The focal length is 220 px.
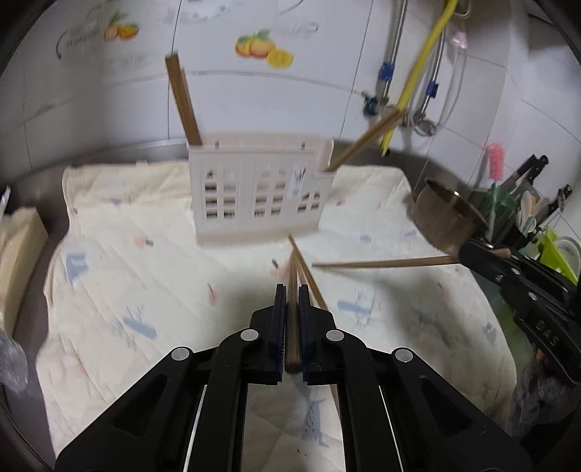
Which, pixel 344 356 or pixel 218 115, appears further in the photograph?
pixel 218 115

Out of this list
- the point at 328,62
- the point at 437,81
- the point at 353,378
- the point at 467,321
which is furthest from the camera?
the point at 437,81

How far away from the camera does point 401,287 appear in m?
0.298

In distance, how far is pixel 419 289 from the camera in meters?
0.298

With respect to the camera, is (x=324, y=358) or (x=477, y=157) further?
(x=477, y=157)

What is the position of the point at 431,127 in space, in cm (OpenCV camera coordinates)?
(30.8, -23.6, 38.4)

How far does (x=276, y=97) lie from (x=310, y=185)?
183mm

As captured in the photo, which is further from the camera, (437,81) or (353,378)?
(437,81)

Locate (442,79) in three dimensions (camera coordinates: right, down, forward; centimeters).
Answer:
(40.0, -41.3, 38.4)

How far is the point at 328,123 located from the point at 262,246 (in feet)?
0.905

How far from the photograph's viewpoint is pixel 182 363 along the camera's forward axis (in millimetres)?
64

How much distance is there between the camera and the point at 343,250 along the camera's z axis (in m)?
0.340

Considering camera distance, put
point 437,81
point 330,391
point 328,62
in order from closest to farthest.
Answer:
point 330,391 → point 328,62 → point 437,81

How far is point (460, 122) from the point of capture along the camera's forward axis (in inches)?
16.38

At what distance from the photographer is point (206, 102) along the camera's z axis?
0.969 feet

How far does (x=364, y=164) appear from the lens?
1.530 feet

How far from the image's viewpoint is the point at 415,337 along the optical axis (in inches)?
9.14

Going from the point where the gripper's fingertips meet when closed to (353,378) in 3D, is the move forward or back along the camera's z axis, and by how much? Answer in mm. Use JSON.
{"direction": "back", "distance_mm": 71}

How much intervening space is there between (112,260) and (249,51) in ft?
1.221

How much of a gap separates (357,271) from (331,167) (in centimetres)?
15.1

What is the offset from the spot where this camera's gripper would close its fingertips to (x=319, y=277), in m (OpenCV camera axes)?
(0.035, 0.022, 0.159)

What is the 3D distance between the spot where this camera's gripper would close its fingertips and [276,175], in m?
0.164

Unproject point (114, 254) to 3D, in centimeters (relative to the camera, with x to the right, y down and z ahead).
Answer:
(-25.1, 2.8, 24.2)

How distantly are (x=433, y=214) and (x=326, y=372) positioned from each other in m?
0.415

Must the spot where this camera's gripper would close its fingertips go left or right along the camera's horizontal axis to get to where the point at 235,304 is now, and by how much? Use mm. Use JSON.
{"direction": "left", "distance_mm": 64}

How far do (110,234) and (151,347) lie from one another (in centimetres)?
19.6

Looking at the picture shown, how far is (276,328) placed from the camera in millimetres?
88
